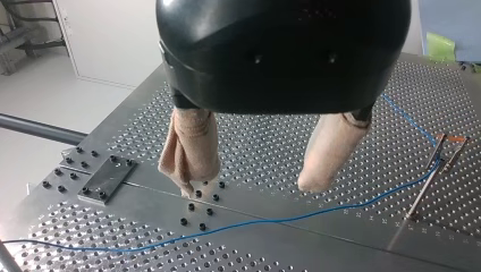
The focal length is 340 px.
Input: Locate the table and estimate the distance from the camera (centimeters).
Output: (272,141), 68.7 cm
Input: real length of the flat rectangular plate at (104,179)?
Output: 9.9 cm.
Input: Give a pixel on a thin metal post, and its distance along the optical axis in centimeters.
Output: (418,198), 53.3 cm
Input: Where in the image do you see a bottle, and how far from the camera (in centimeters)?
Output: No bottle visible.
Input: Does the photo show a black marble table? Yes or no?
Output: No.
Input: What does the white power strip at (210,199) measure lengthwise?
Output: Not in frame.
